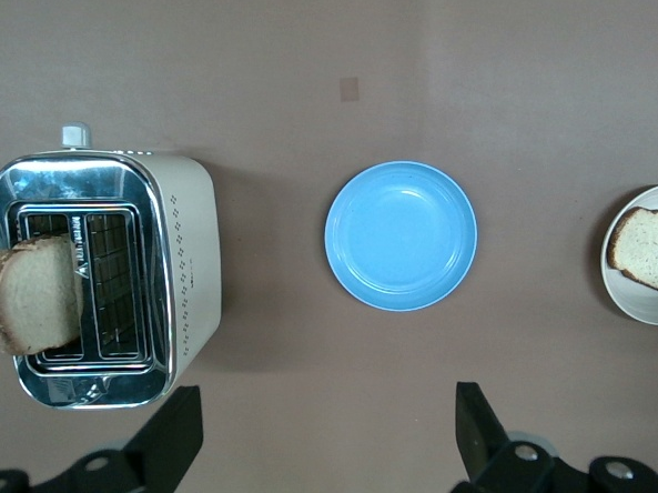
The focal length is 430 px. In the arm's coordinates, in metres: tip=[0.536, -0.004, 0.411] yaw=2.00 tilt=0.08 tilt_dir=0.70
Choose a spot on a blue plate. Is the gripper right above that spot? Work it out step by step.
Blue plate: pixel (401, 237)
Where the gripper would land: (343, 226)
Gap right in the picture ≈ 0.075 m
Gap up in the picture ≈ -0.016 m
Picture right, in the arm's axes = (cos(yaw), sin(yaw)) = (cos(2.00), sin(2.00)) = (-0.416, 0.909)
Picture up, in the arm's axes = (-sin(yaw), cos(yaw)) = (-0.909, -0.416)
Move = gap right · picture right + gap up · picture up = 0.075 · (-0.416, 0.909) + (-0.016) · (-0.909, -0.416) = (-0.017, 0.075) m
Target = tip + move = (0.536, -0.004) + (-0.017, 0.075) = (0.519, 0.071) m
Distance to move = √((-0.017)² + 0.075²) = 0.077 m
Lined up (within 0.02 m)? 0.077 ≥ 0.02, so no
